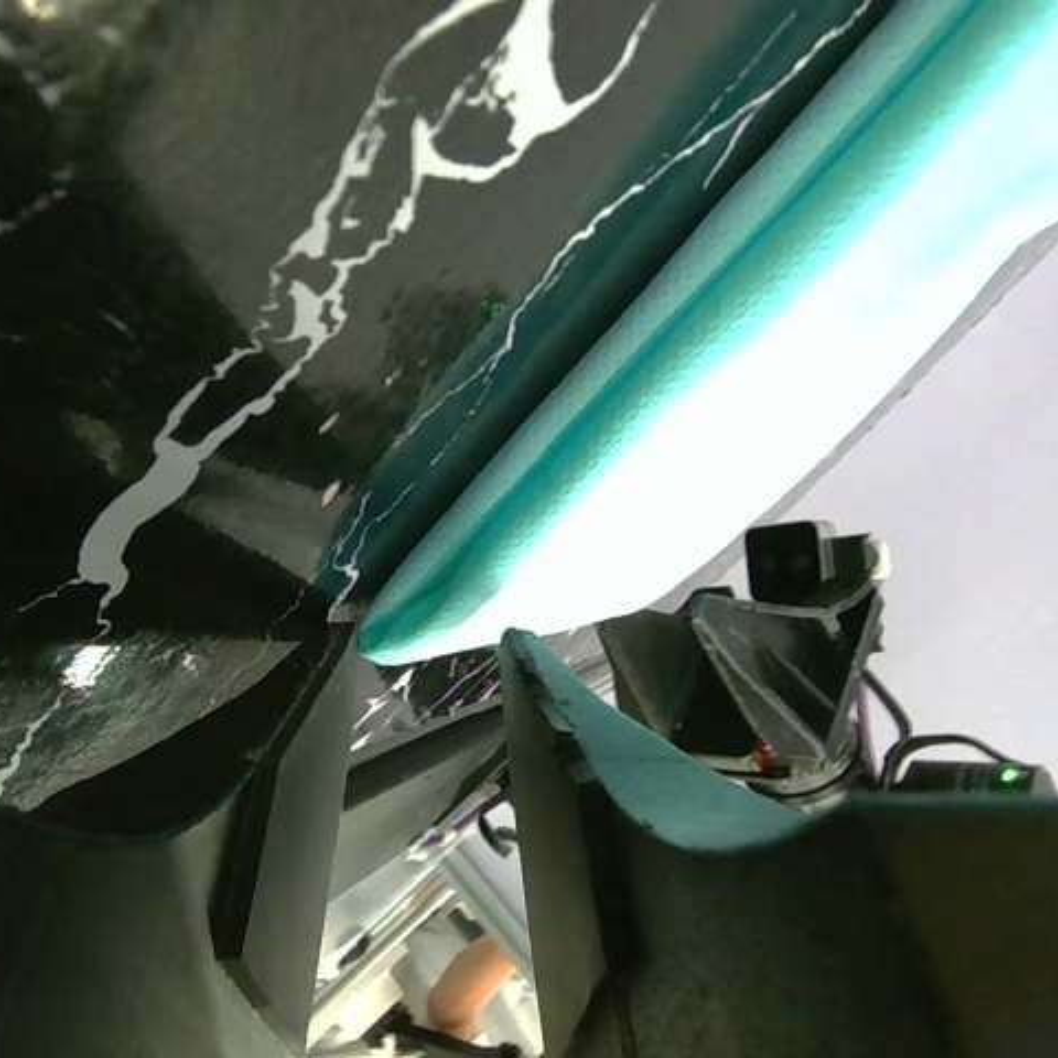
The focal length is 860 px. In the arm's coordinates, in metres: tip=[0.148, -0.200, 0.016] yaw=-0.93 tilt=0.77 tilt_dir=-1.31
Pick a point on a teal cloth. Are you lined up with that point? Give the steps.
Teal cloth: at (973, 126)
Where the gripper would land if lowered vertically: (405, 633)
Offset right in the image ≈ 0.101 m
Offset up in the image ≈ 0.058 m
Image right, in the arm's axes = (cos(yaw), sin(yaw)) = (cos(-0.93), sin(-0.93)) = (0.598, -0.802)
Image up, in the arm's axes = (-sin(yaw), cos(yaw)) = (0.802, 0.598)
Move = offset right * image right + offset up * image up = 0.101 * (0.598, -0.802) + 0.058 * (0.802, 0.598) = (0.107, -0.046) m
Goal = tip + move = (0.148, -0.200) + (0.107, -0.046) = (0.255, -0.246) m
Distance to move = sqrt(0.107^2 + (-0.046)^2) = 0.116 m
Lined up (within 0.02 m)? 0.116 >= 0.02, so no
